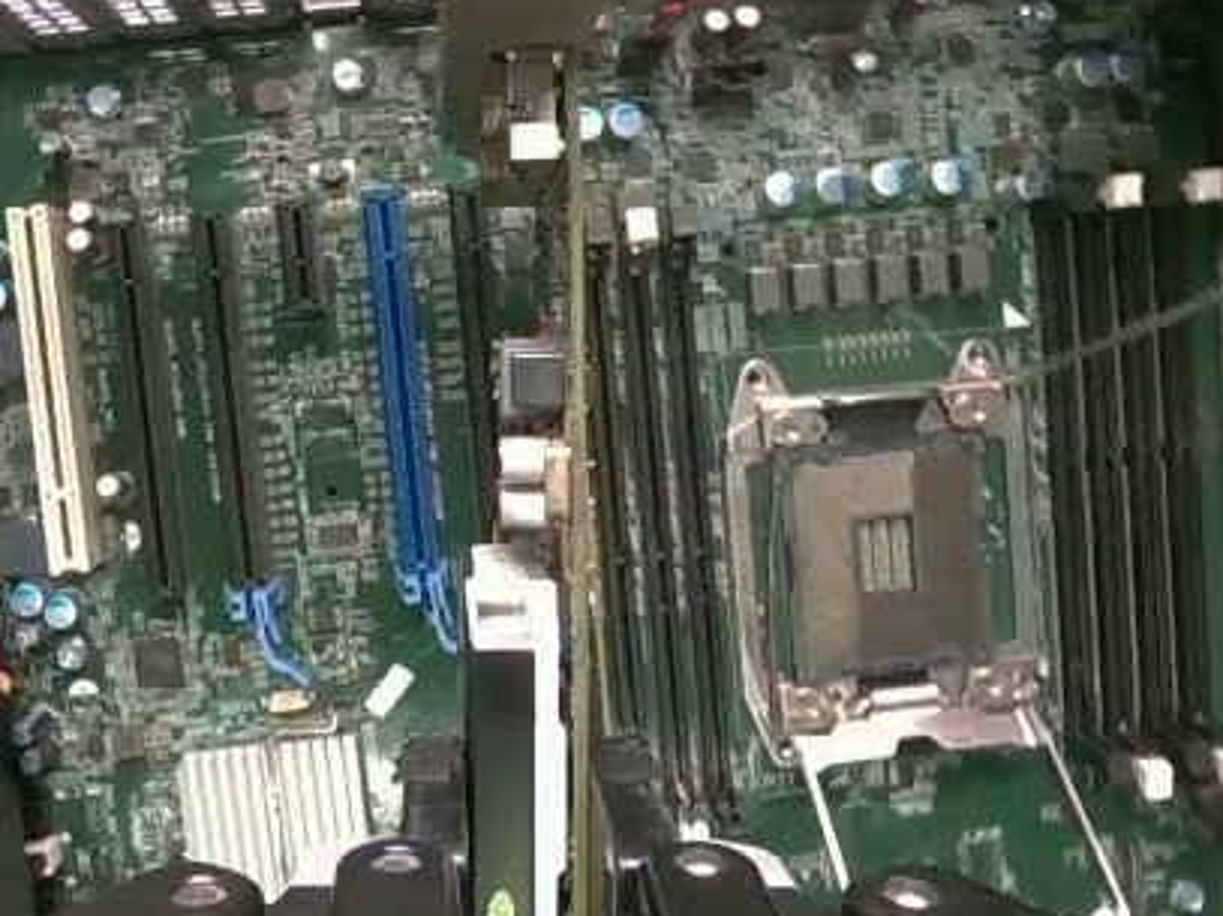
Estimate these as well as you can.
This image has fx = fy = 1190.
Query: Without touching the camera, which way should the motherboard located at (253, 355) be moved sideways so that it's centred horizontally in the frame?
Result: right
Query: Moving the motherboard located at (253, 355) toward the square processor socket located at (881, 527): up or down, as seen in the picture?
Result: down
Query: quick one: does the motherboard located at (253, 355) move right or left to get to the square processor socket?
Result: right
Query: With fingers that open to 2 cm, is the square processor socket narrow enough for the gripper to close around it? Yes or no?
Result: no
